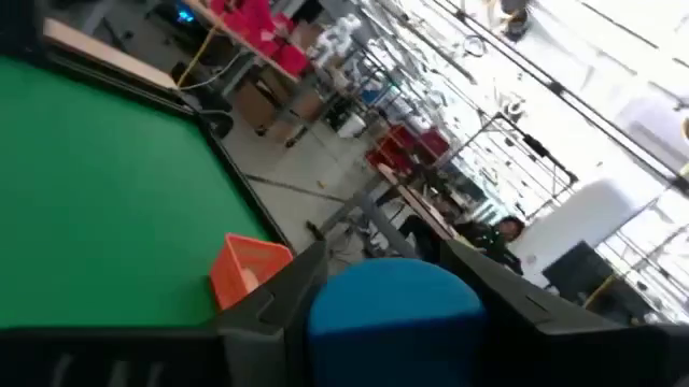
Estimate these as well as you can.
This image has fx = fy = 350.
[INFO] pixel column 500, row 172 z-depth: 13ft
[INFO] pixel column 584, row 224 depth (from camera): 11ft
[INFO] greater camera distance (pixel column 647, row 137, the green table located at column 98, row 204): pixel column 647, row 137
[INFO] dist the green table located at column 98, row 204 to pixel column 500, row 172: 13ft
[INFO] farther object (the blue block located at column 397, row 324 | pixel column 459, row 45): pixel column 459, row 45
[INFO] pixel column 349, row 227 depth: 7ft
